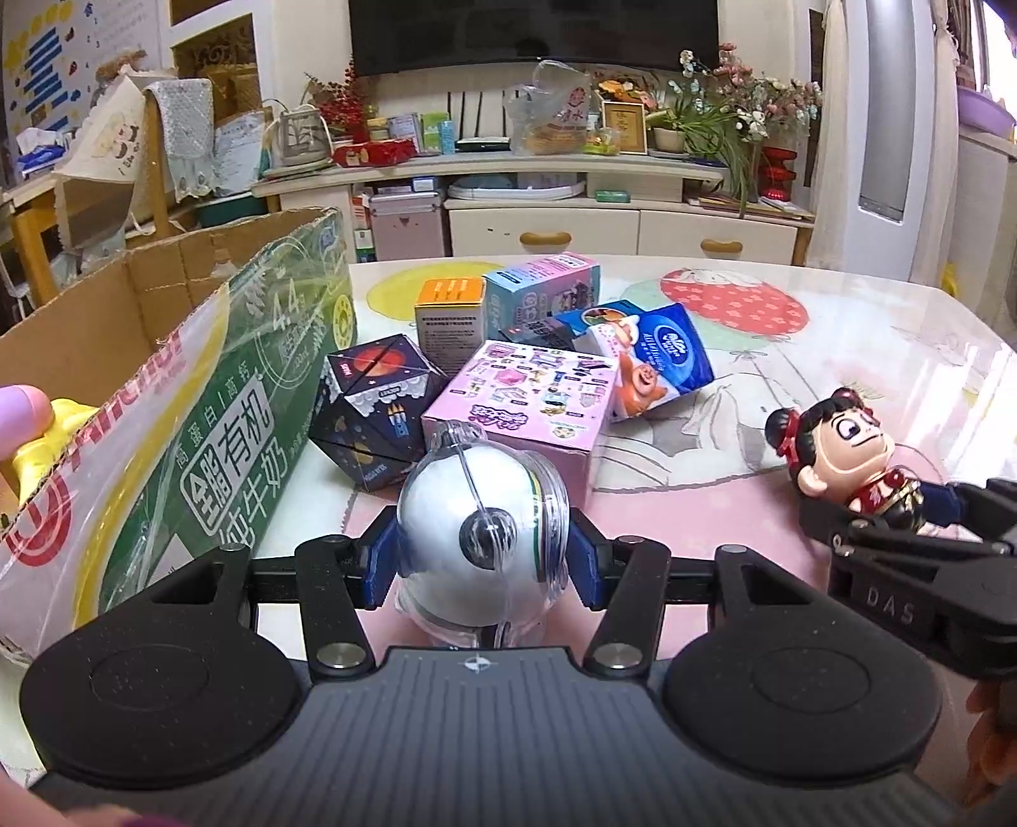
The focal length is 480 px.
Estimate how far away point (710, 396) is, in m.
0.259
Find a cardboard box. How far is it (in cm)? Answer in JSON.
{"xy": [541, 400], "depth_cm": 19.1}
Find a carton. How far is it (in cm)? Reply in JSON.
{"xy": [375, 389], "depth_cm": 19.4}
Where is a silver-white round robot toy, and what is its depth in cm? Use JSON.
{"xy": [482, 512], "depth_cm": 12.0}
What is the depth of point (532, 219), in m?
1.206
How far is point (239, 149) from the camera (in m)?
1.303
